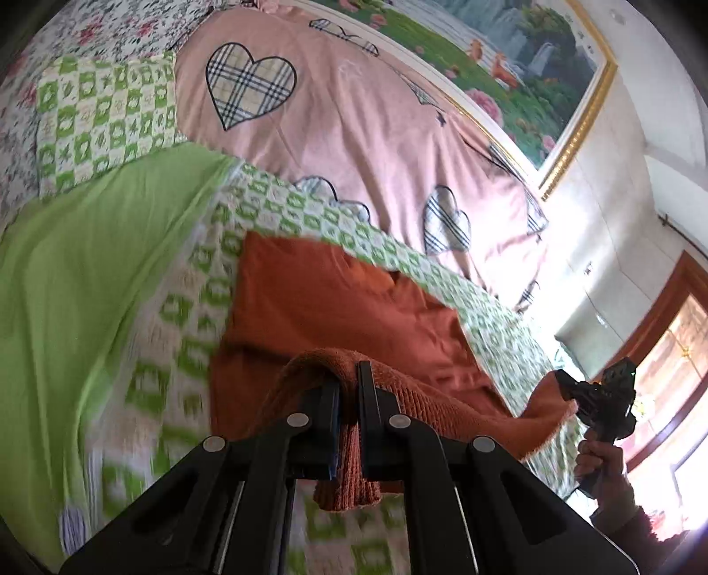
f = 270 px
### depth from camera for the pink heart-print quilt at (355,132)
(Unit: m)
It's about 0.482 meters away.

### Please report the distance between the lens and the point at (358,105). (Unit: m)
0.455 meters.

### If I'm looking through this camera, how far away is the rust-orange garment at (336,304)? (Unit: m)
Its depth is about 0.380 meters.

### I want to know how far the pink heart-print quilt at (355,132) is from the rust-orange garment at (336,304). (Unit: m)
roughly 0.359 meters

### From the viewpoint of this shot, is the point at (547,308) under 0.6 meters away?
no

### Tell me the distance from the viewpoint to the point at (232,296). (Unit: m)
Roughly 0.299 meters.

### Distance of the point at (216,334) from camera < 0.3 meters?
yes

